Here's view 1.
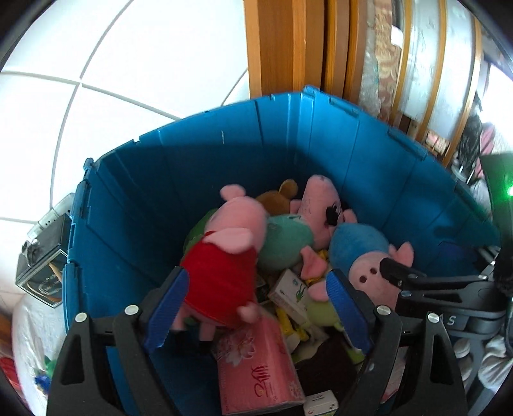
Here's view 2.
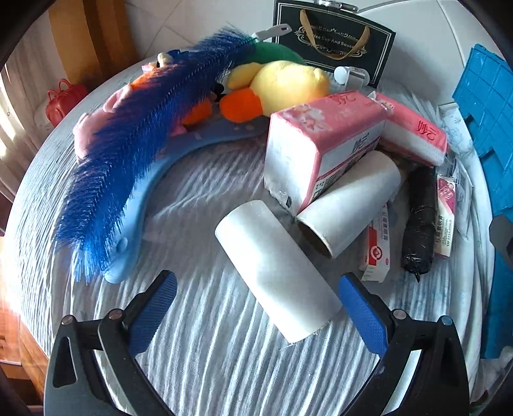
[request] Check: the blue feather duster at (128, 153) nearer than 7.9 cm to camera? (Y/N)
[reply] N
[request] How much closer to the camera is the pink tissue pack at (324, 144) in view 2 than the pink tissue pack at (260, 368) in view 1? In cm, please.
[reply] 4.8
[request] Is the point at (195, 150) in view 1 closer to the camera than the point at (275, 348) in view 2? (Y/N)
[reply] N
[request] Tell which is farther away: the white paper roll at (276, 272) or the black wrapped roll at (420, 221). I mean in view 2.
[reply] black wrapped roll
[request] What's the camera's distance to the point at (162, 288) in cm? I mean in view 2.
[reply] 8.8
